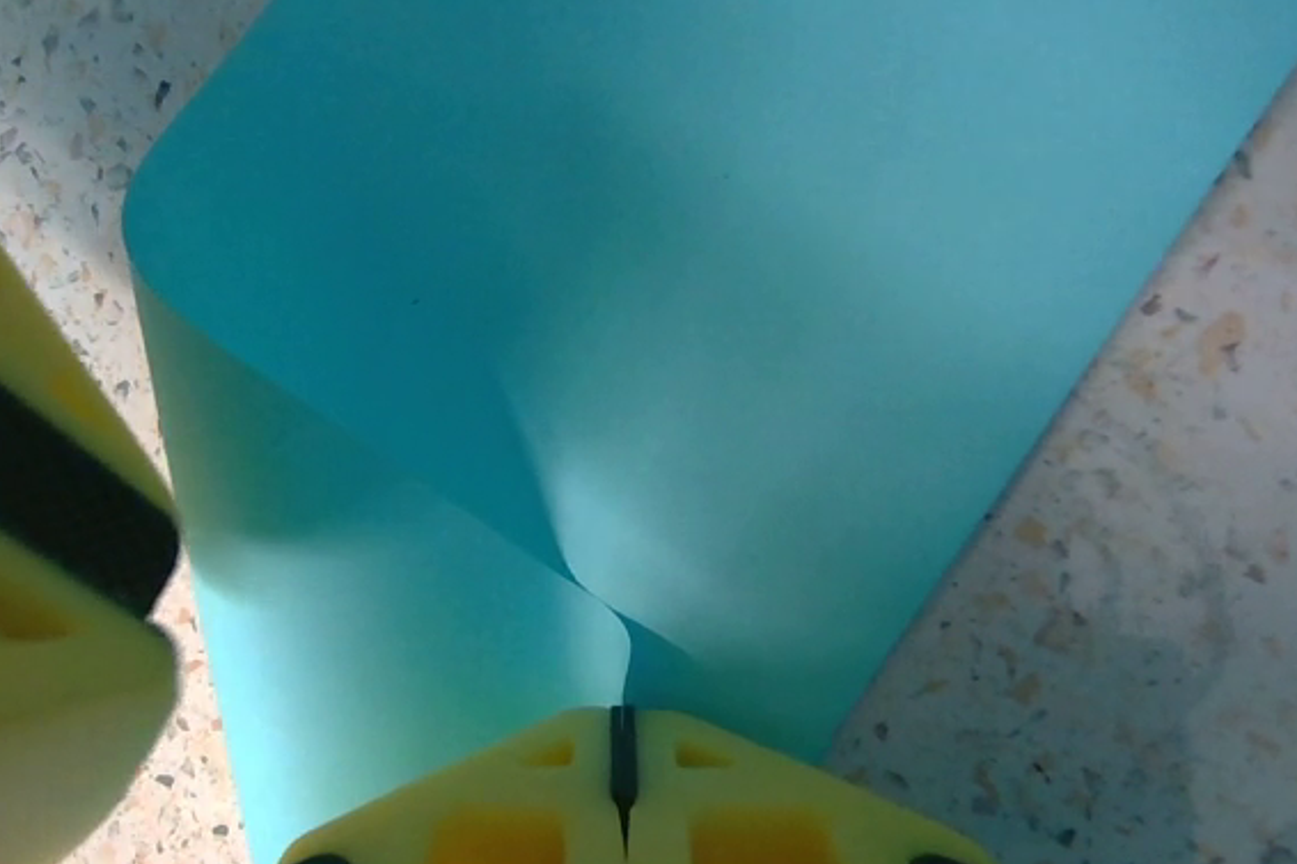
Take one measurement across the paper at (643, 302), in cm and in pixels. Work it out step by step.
Actual size ≈ 11.6 cm
Edges: (160, 396), (1204, 194)
Size in pixels = √((1204 − 160)² + (396 − 194)²) = 1063 px
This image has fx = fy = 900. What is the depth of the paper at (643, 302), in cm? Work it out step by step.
Distance from the camera = focal length × actual size ÷ size in pixels = 900 × 11.6 ÷ 1063 = 9.8 cm
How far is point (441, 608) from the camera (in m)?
0.101
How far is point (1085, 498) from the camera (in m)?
0.083
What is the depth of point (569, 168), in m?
0.096
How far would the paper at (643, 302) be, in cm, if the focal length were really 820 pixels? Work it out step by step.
Distance from the camera = focal length × actual size ÷ size in pixels = 820 × 11.6 ÷ 1063 = 8.9 cm
